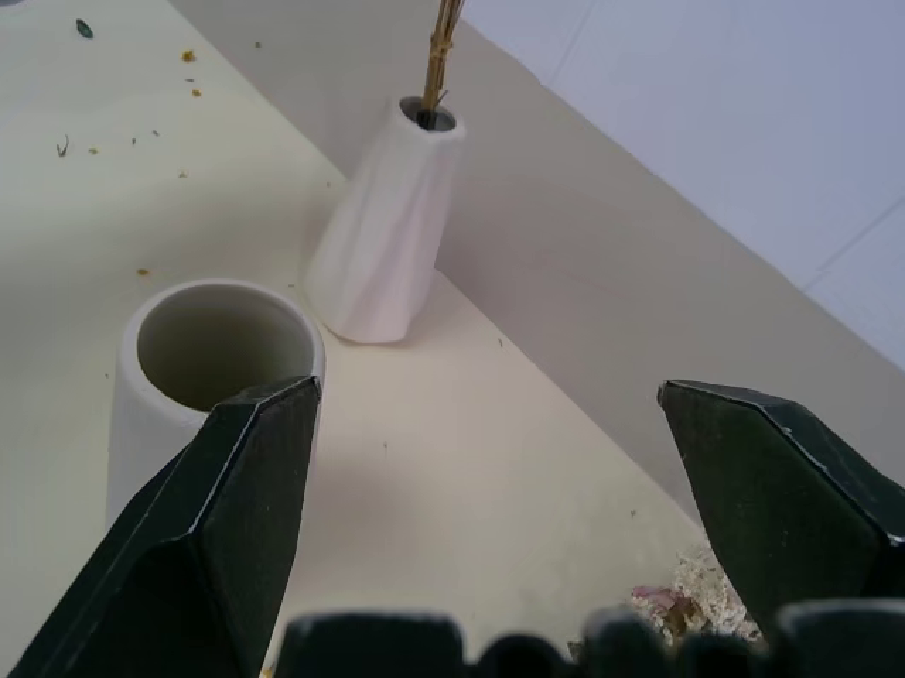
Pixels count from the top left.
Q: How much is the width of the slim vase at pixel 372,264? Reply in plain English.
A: The width of the slim vase at pixel 372,264 is 5.9 centimeters.
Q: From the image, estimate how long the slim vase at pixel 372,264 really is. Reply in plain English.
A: The estimate for the length of the slim vase at pixel 372,264 is 15.0 centimeters.
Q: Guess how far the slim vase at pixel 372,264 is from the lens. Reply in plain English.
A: The slim vase at pixel 372,264 appears at a camera distance of 32.3 centimeters.
